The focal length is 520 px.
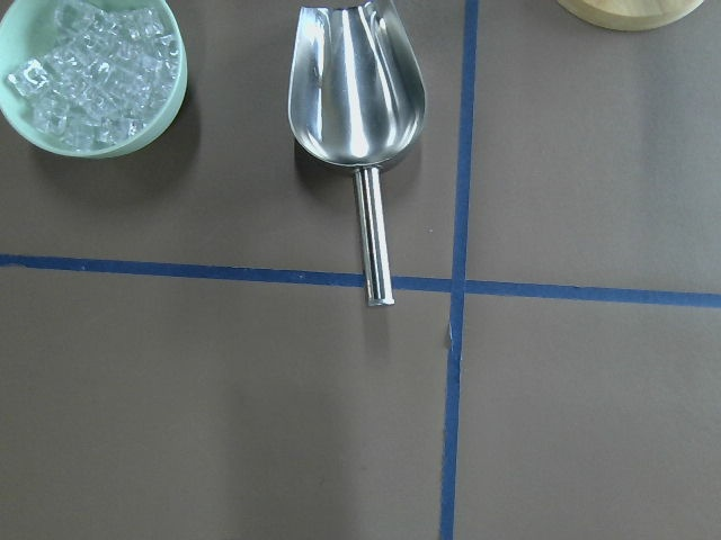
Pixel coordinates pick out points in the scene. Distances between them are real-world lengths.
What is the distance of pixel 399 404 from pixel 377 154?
0.603 ft

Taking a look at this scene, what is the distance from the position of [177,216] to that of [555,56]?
31.6 cm

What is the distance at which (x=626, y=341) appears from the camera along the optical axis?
38.4cm

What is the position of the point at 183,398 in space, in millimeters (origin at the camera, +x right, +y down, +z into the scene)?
(-135, 99, 392)

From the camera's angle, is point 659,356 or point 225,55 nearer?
point 659,356

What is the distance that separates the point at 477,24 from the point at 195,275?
29.1cm

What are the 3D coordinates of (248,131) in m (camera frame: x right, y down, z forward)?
(-0.088, -0.107, 0.404)

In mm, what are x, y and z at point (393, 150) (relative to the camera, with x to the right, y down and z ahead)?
(22, -83, 366)

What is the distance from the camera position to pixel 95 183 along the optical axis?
405mm

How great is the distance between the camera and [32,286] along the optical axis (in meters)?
0.402

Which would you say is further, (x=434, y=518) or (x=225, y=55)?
(x=225, y=55)

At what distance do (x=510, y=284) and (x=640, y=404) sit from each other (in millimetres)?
128

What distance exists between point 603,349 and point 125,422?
0.361 meters

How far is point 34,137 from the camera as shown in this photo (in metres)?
0.356

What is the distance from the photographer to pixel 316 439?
1.270 feet

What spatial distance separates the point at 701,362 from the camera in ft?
1.252

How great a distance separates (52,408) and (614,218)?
17.66 inches

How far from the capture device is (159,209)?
402 mm

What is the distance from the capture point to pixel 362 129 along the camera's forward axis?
0.375 meters

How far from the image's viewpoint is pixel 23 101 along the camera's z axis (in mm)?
368
